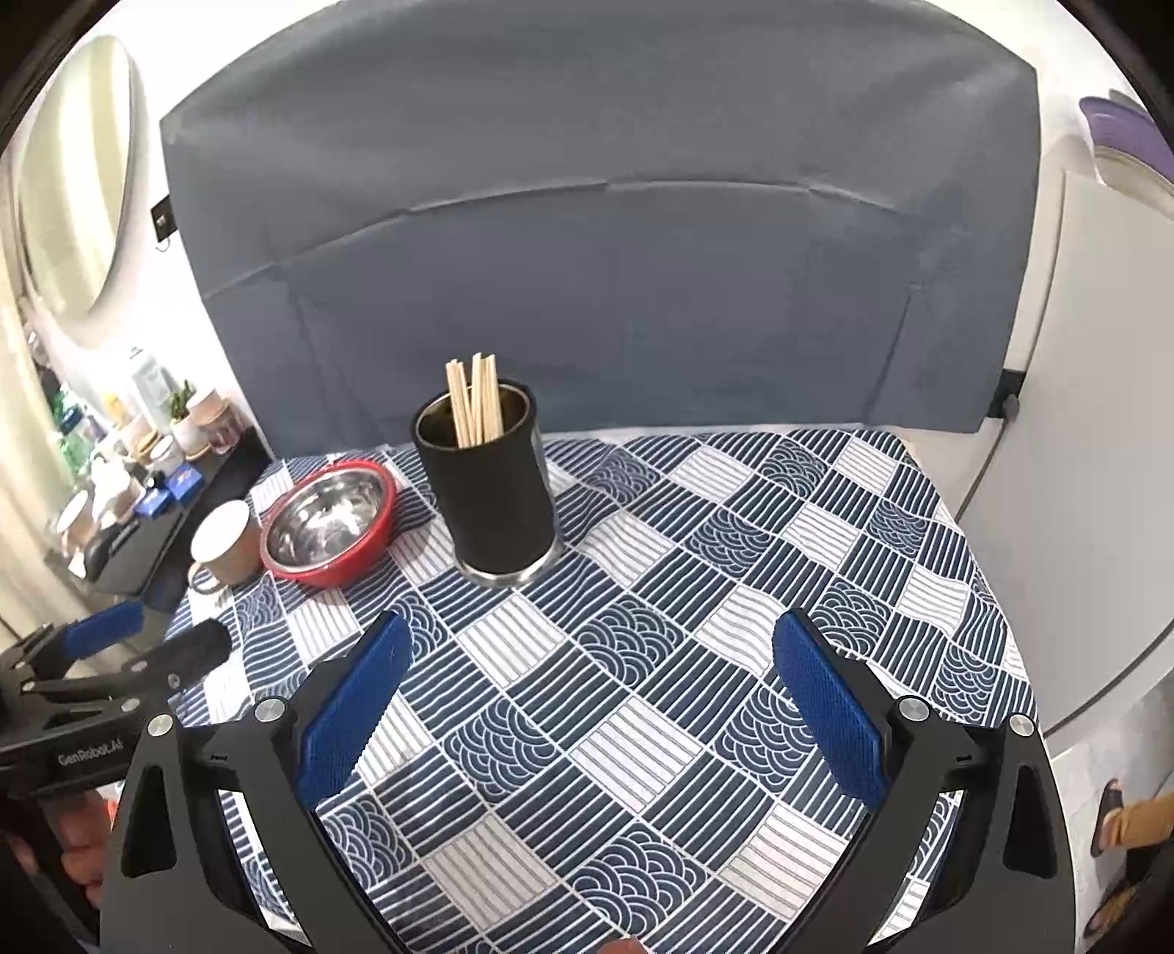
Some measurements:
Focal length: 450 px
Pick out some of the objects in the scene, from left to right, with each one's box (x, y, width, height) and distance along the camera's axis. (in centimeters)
patterned blue tablecloth: [170, 429, 865, 525]; 30.4 cm
white mug: [188, 500, 73, 95]; 40.4 cm
red metal bowl: [260, 460, 137, 128]; 47.8 cm
black cylindrical container: [412, 379, 146, 207]; 36.3 cm

